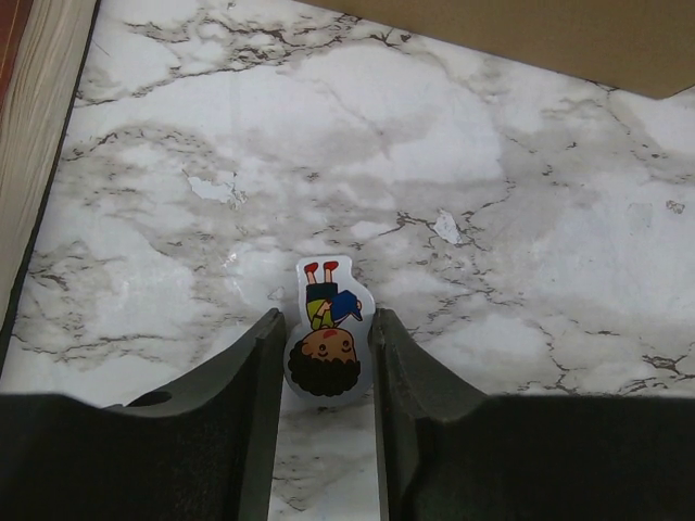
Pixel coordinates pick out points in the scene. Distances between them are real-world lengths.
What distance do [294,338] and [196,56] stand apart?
10.5 centimetres

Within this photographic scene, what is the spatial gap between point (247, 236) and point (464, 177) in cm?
8.2

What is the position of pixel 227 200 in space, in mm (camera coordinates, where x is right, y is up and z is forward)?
(-44, 23, 151)

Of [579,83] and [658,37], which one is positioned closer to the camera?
[658,37]

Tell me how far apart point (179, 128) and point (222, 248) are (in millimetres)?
45

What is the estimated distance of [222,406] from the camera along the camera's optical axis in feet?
0.238

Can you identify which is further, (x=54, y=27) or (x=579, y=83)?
(x=579, y=83)

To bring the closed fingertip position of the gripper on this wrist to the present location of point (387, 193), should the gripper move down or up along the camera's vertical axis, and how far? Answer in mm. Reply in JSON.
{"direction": "up", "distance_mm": 45}

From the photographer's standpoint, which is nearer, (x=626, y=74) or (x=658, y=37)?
(x=658, y=37)

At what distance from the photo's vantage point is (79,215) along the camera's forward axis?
0.486ft

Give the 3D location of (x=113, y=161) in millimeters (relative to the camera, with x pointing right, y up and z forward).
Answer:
(-84, 37, 148)

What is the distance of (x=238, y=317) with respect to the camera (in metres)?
0.152

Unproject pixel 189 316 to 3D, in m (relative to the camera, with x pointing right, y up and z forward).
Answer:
(-0.058, -0.018, 0.151)

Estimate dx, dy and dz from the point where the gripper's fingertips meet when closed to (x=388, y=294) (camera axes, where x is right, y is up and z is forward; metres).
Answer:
(0.021, 0.008, 0.007)

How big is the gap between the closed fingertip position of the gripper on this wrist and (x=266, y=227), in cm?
4.0

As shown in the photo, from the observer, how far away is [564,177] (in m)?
0.159

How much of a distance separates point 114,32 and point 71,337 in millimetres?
108

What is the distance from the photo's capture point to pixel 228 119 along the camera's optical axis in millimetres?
151

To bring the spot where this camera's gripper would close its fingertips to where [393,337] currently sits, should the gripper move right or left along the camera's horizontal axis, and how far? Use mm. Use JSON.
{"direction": "right", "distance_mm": 18}

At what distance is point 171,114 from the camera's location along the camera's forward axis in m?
0.149

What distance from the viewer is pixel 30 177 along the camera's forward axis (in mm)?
140

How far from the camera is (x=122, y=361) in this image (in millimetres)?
150

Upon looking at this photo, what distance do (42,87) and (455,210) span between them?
0.475 ft

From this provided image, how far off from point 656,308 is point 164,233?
18.7cm

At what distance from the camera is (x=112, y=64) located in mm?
148
